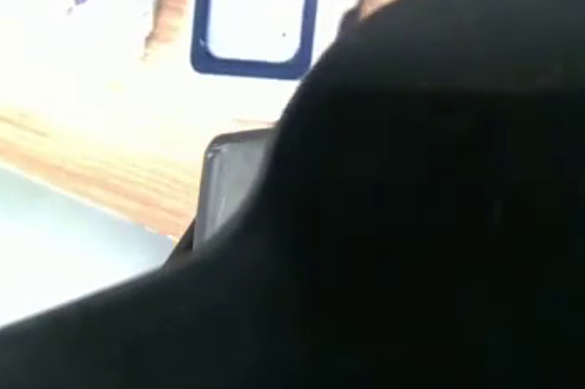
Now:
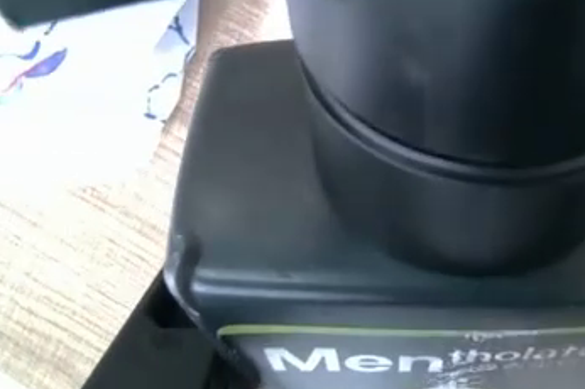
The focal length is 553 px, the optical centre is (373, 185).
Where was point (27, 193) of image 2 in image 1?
[82, 95]
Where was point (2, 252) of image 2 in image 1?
[71, 129]
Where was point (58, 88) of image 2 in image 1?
[92, 14]
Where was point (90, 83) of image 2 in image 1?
[105, 11]
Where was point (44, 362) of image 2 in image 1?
[95, 180]
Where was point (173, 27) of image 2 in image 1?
out of view
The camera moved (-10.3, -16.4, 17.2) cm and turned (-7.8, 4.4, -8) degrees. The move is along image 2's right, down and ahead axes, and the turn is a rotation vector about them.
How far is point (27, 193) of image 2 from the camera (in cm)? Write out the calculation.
In image 1: (82, 95)
Lens distortion: small
With the camera's turn undone = (82, 95) rotated by (7.8, -4.4, 8) degrees = (35, -37)
Disparity in y = -37 − 193 = -230 px
Pixels from centre = -37 − 185 = -222 px
Depth = (focal length × move down − pixels from centre × move ahead) ÷ disparity = (553 × (-16.4) − (-222) × 17.2) ÷ (-230) = (-9069.2 − (-3818.4)) ÷ (-230) = -5250.8 ÷ (-230) = 22.8 cm
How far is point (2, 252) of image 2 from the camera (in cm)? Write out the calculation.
In image 1: (71, 129)
Lens distortion: small
With the camera's turn undone = (71, 129) rotated by (7.8, -4.4, 8) degrees = (21, -1)
Disparity in y = -1 − 252 = -253 px
Pixels from centre = -1 − 185 = -186 px
Depth = (focal length × move down − pixels from centre × move ahead) ÷ disparity = (553 × (-16.4) − (-186) × 17.2) ÷ (-253) = (-9069.2 − (-3199.2)) ÷ (-253) = -5870 ÷ (-253) = 23.2 cm
